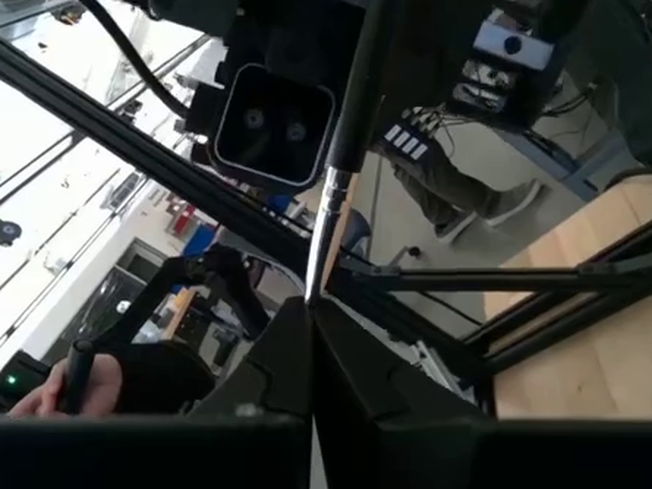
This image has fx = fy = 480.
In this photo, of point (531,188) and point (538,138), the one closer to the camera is point (538,138).
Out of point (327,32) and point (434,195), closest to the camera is point (327,32).
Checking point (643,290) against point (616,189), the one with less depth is point (643,290).
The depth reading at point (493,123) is 0.18m.
